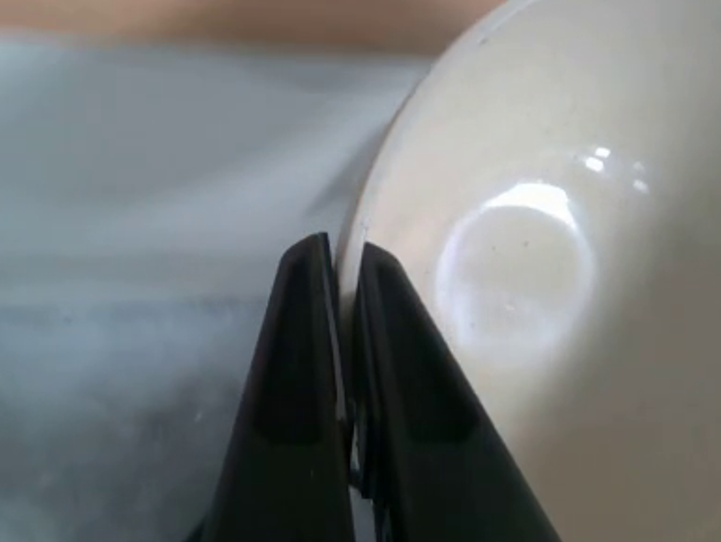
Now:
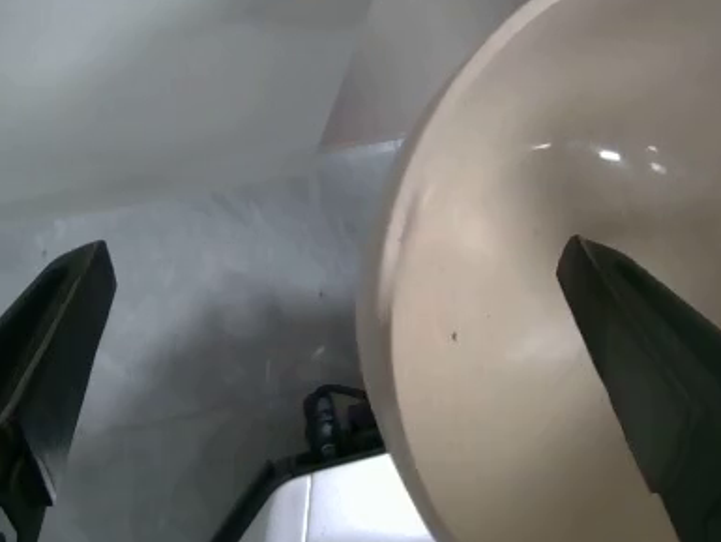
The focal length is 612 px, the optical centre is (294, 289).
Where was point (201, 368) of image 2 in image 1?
[165, 425]
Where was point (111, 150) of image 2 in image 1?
[161, 276]
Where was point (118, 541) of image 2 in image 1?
out of view
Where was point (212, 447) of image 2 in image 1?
[164, 487]
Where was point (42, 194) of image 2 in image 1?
[96, 289]
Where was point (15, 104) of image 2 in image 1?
[134, 256]
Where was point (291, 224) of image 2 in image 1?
[247, 326]
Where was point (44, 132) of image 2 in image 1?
[134, 266]
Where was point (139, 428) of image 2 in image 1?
[110, 465]
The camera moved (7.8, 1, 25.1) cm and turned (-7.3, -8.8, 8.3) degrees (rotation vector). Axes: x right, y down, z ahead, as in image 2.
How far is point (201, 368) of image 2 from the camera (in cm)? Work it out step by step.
Same point in image 1: (165, 425)
Lens distortion: small
Corrected for the turn = (165, 425) rotated by (7.3, 8.8, -8.3) degrees = (277, 353)
Disparity in x = 277 - 201 = 76 px
Pixels from centre = 277 - 294 = -17 px
Depth = (focal length * move right - pixels from centre * move ahead) / disparity = (612 * 7.8 - (-17) * 25.1) / 76 = (4773.6 - (-426.7)) / 76 = 5200.3 / 76 = 68.4 cm
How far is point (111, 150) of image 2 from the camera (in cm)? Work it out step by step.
Same point in image 1: (161, 276)
Lens distortion: small
Corrected for the turn = (161, 276) rotated by (7.3, 8.8, -8.3) degrees = (250, 211)
Disparity in x = 250 - 111 = 139 px
Pixels from centre = 250 - 294 = -44 px
Depth = (focal length * move right - pixels from centre * move ahead) / disparity = (612 * 7.8 - (-44) * 25.1) / 139 = (4773.6 - (-1104.4)) / 139 = 5878 / 139 = 42.3 cm
